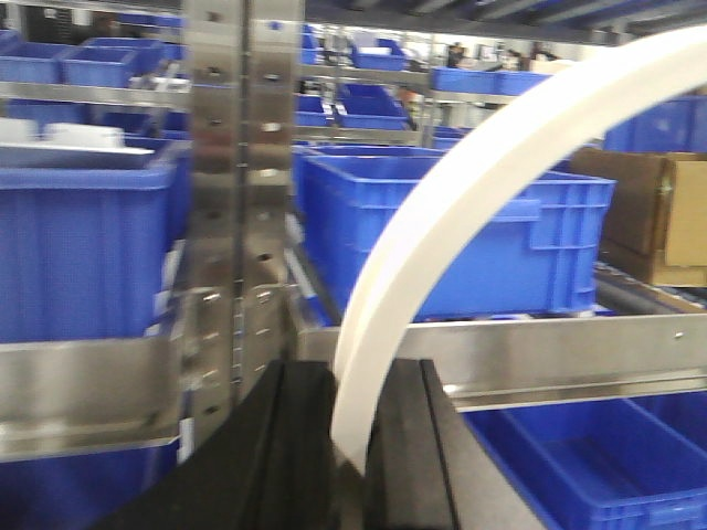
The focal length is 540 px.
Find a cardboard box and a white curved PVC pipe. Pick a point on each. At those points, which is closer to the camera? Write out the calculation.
Cardboard box: pixel (654, 237), depth ≈ 81.0 cm
White curved PVC pipe: pixel (602, 91), depth ≈ 8.3 cm
Comparison: 8.3 < 81.0
Answer: white curved PVC pipe
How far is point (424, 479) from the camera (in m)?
0.076
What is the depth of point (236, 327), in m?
0.613
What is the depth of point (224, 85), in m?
0.547
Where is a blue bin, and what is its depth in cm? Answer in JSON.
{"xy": [528, 264], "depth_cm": 65.5}
